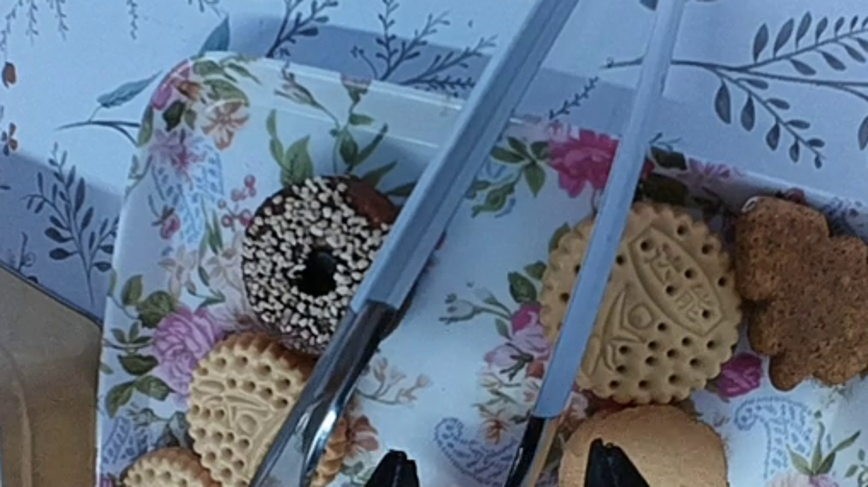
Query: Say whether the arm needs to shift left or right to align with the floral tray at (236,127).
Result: Left for the floral tray at (236,127).
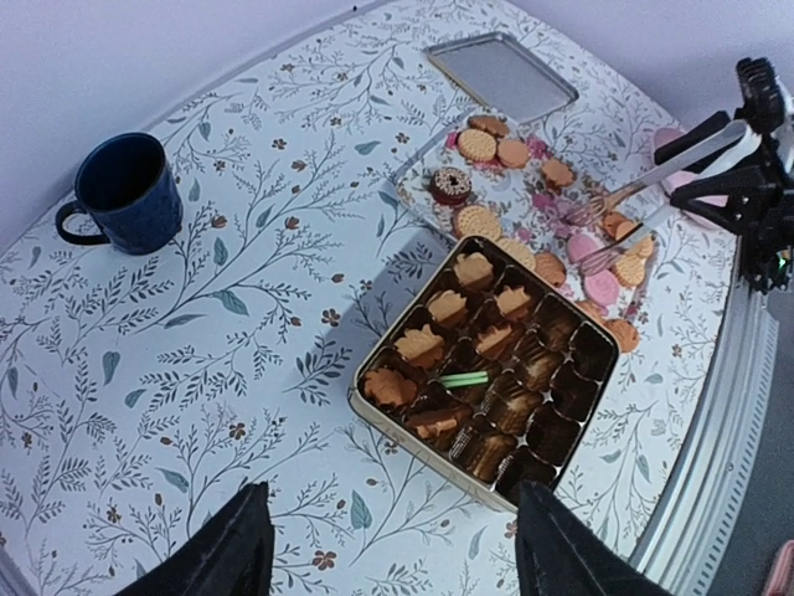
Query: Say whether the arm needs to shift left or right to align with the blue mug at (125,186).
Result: Left for the blue mug at (125,186).
